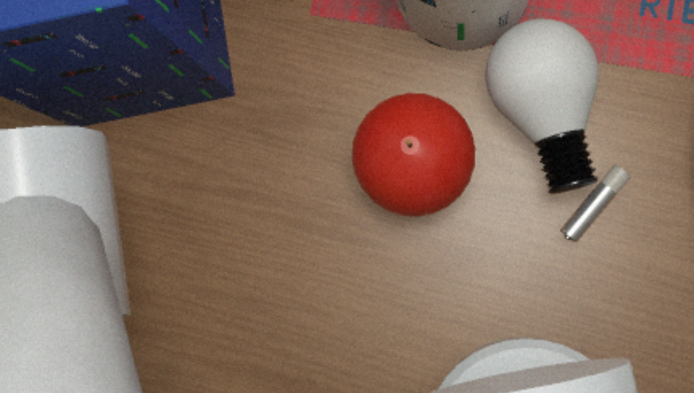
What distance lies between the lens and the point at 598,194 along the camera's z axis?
0.468 m

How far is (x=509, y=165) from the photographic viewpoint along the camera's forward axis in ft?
1.593

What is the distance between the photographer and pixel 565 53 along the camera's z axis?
433mm

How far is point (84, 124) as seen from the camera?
0.515 m

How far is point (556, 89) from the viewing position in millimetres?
434
